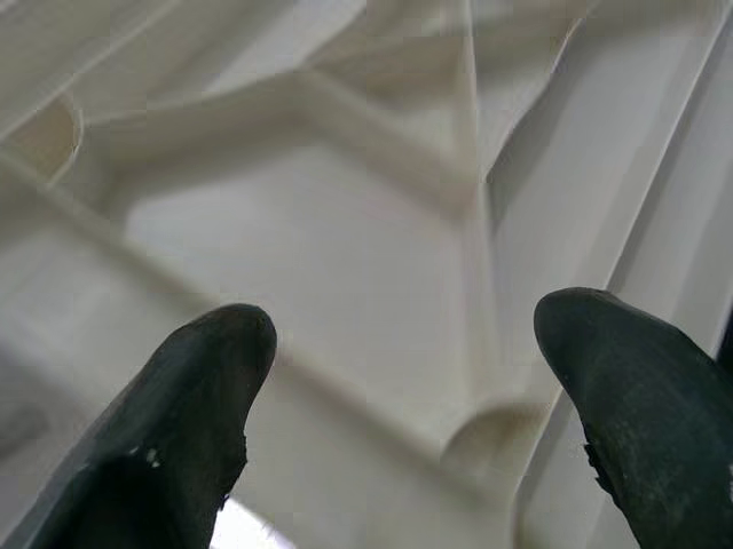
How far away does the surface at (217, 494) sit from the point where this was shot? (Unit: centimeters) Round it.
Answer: 7 cm
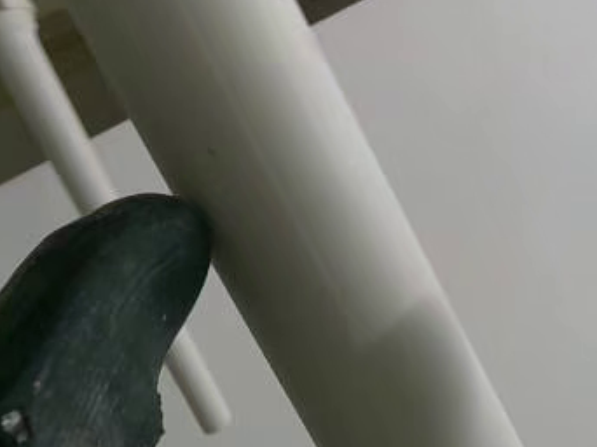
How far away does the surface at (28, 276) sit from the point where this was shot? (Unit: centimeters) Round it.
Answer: 7 cm
